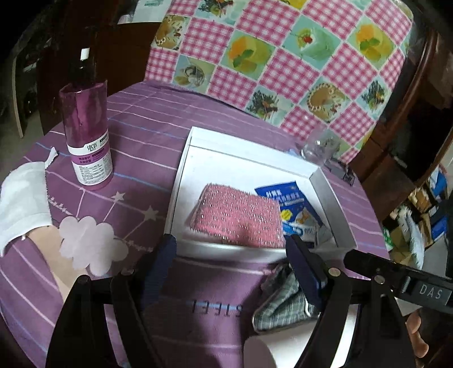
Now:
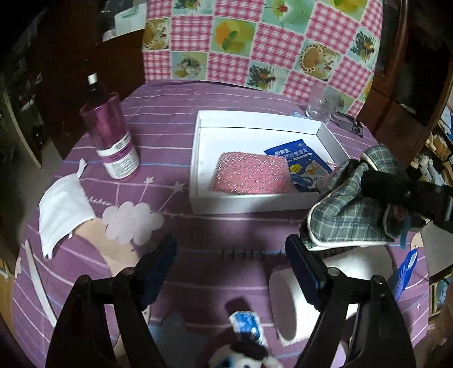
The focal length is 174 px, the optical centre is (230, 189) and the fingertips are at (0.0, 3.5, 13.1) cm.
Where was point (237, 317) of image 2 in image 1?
out of view
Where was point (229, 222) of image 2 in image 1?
[206, 269]
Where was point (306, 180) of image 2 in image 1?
[295, 231]
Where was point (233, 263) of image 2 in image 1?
[206, 317]
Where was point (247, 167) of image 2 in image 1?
[236, 208]
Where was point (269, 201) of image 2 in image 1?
[256, 254]
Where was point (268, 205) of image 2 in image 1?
[254, 257]
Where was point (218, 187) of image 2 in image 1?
[199, 227]
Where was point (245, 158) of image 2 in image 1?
[235, 196]
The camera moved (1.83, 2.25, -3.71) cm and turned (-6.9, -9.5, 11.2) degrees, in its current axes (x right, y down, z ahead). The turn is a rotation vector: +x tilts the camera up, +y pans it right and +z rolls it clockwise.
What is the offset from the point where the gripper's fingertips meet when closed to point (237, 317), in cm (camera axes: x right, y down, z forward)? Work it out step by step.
Same point in image 1: out of view, so can't triangulate
Depth ~ 12.9 cm
Right of the camera ~ 0.7 cm
Down from the camera ~ 11.7 cm
Offset = (right, down, depth) - fingertips = (0.7, 11.7, 12.9) - (0.0, 3.5, 13.1) = (0.7, 8.2, -0.2) cm
Between the fingers? no
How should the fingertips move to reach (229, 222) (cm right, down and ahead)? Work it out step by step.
Same point in image 1: (206, 269)
Lens distortion: too large to triangulate
Depth ~ 21.2 cm
Right of the camera = (x - centre x) * depth / focal length = (229 - 230) * 21.2 / 174 = -0.1 cm
Down from the camera = (y - centre y) * depth / focal length = (222 - 189) * 21.2 / 174 = 4.0 cm
Offset = (right, down, depth) - fingertips = (-0.1, 4.0, 21.2) - (0.0, 3.5, 13.1) = (-0.1, 0.5, 8.1) cm
Between the fingers? no
